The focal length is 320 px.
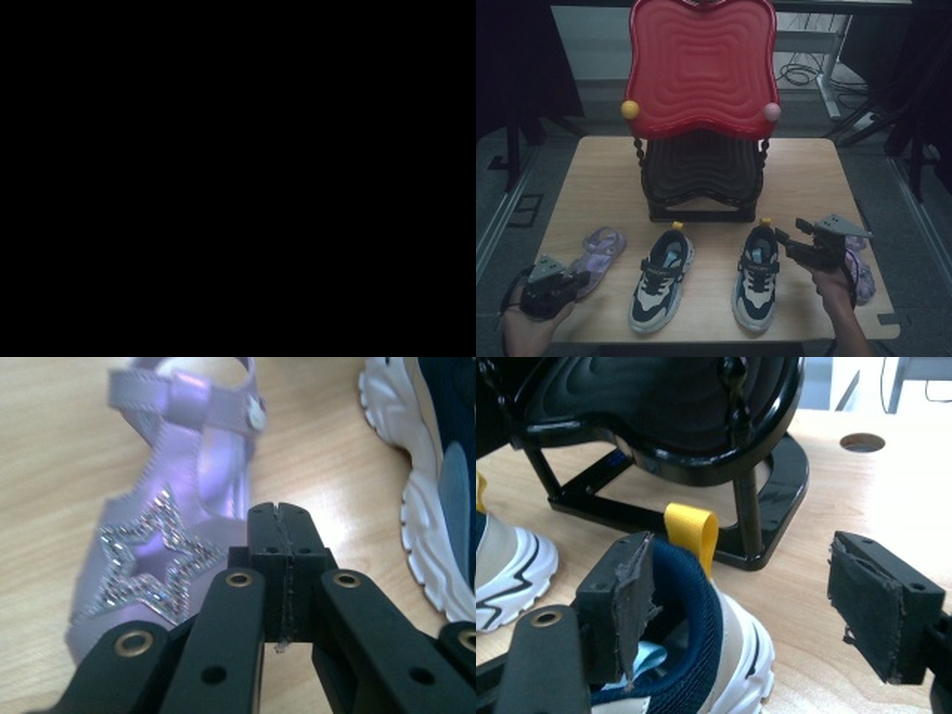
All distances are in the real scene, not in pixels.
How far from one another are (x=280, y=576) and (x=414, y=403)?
6.33 inches

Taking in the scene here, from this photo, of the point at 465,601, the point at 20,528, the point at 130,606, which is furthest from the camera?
the point at 20,528

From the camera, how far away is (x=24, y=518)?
0.171m

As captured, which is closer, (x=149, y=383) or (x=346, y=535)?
(x=149, y=383)

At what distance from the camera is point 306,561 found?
82 millimetres

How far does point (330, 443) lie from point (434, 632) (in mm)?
126

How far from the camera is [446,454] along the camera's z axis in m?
0.150

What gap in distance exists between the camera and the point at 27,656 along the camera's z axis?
0.462 feet

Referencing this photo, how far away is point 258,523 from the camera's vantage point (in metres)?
0.101

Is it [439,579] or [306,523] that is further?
[439,579]

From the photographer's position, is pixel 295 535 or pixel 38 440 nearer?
pixel 295 535

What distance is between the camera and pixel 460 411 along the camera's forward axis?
144mm

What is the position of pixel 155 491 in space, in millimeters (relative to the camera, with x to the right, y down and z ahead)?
(-30, -16, 121)

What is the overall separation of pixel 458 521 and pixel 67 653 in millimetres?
186

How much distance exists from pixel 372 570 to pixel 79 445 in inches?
7.20

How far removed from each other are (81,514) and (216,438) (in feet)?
0.296

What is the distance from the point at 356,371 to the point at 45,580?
0.829ft

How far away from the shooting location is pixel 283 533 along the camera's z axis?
94mm

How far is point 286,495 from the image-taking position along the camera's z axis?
18.7 cm

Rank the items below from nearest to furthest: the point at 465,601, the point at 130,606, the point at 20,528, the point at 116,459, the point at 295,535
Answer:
the point at 295,535 < the point at 130,606 < the point at 465,601 < the point at 20,528 < the point at 116,459

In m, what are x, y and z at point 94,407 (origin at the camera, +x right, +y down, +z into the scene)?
(-0.092, -0.083, 0.210)

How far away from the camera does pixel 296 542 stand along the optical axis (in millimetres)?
89

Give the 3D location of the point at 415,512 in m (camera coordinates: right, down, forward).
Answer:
(0.097, -0.013, 0.170)
